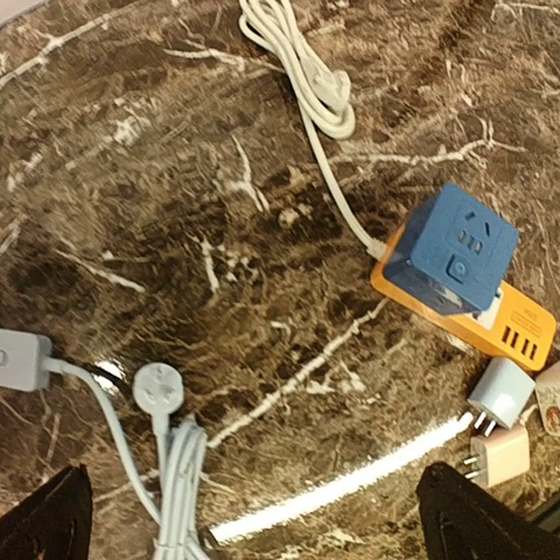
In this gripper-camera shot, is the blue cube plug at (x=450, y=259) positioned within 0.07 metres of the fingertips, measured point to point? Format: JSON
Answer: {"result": false}
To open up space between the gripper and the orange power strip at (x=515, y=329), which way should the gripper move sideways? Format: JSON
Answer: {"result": "left"}
